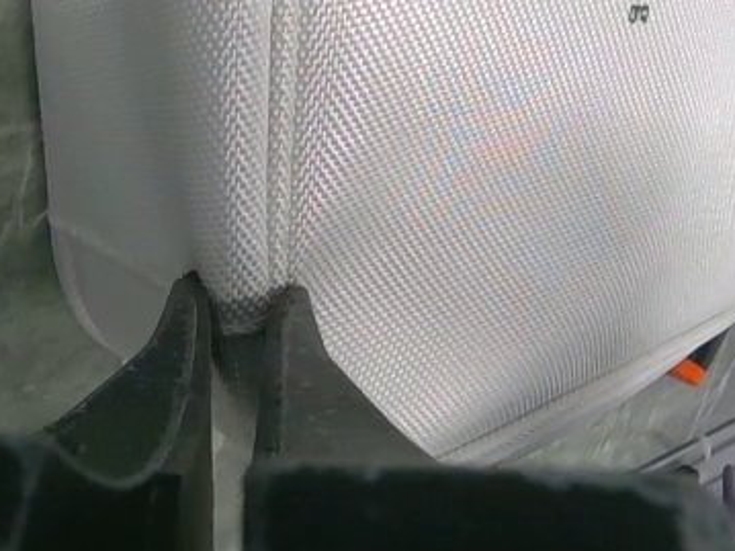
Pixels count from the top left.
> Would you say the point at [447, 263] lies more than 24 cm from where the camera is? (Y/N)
N
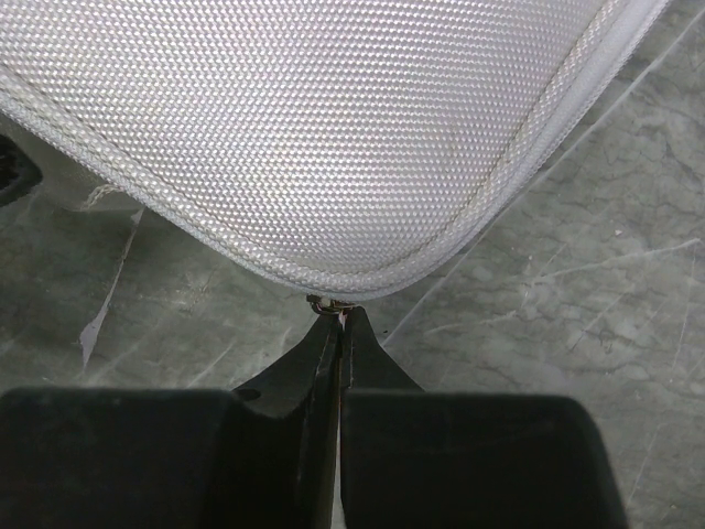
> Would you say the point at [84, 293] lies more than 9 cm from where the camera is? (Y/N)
Y
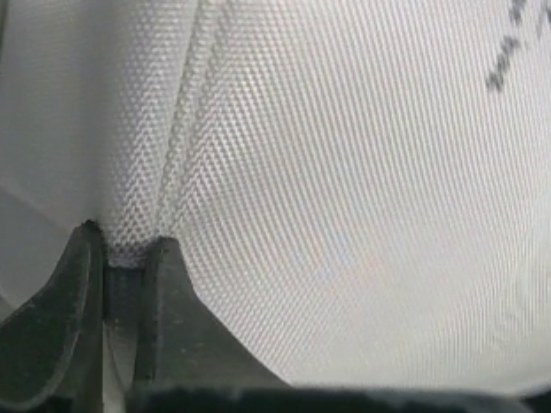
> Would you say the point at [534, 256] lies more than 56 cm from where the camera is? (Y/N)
N
